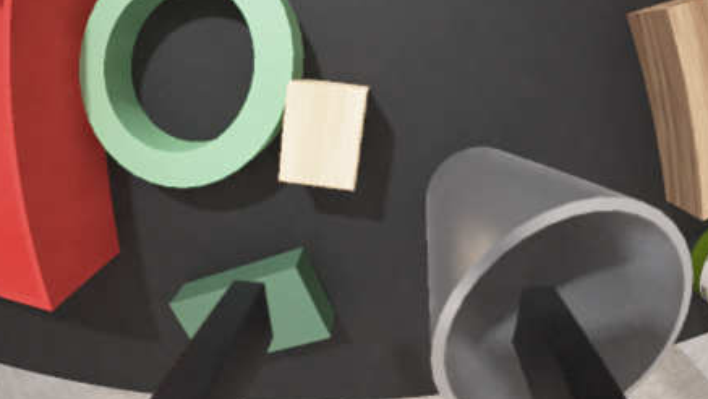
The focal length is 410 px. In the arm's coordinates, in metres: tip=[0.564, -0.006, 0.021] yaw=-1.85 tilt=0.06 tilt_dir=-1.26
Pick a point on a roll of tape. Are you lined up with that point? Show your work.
Roll of tape: at (115, 54)
Spot straight below the gripper: (384, 188)
Offset right in the picture: about -0.128 m
Offset up in the picture: about 0.069 m
Picture right, in the arm's axes = (cos(yaw), sin(yaw)) = (cos(-1.85), sin(-1.85)) = (-0.276, -0.961)
Picture up, in the arm's axes = (-sin(yaw), cos(yaw)) = (0.961, -0.276)
Move = offset right * picture right + offset up * picture up = -0.128 * (-0.276, -0.961) + 0.069 * (0.961, -0.276) = (0.102, 0.104) m
Goal = tip + move = (0.564, -0.006) + (0.102, 0.104) = (0.666, 0.098) m
Length of the move = sqrt(0.102^2 + 0.104^2) = 0.146 m
Lined up (within 0.02 m)? 0.146 >= 0.02, so no
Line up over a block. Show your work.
Block: at (323, 133)
Spot straight below the gripper: (384, 188)
Offset right in the picture: about -0.024 m
Offset up in the picture: about 0.030 m
Picture right, in the arm's axes = (cos(yaw), sin(yaw)) = (cos(-1.85), sin(-1.85)) = (-0.276, -0.961)
Picture up, in the arm's axes = (-sin(yaw), cos(yaw)) = (0.961, -0.276)
Move = offset right * picture right + offset up * picture up = -0.024 * (-0.276, -0.961) + 0.030 * (0.961, -0.276) = (0.035, 0.015) m
Goal = tip + move = (0.564, -0.006) + (0.035, 0.015) = (0.599, 0.009) m
Length of the move = sqrt(0.035^2 + 0.015^2) = 0.038 m
Already lined up (within 0.02 m)? 0.038 >= 0.02, so no
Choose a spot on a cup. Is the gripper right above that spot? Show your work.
Cup: at (575, 255)
Spot straight below the gripper: (384, 188)
Offset right in the picture: about 0.074 m
Offset up in the picture: about -0.011 m
Picture right, in the arm's axes = (cos(yaw), sin(yaw)) = (cos(-1.85), sin(-1.85)) = (-0.276, -0.961)
Picture up, in the arm's axes = (-sin(yaw), cos(yaw)) = (0.961, -0.276)
Move = offset right * picture right + offset up * picture up = 0.074 * (-0.276, -0.961) + (-0.011) * (0.961, -0.276) = (-0.031, -0.068) m
Goal = tip + move = (0.564, -0.006) + (-0.031, -0.068) = (0.533, -0.074) m
Length of the move = sqrt((-0.031)^2 + (-0.068)^2) = 0.075 m
Lined up (within 0.02 m)? 0.075 >= 0.02, so no
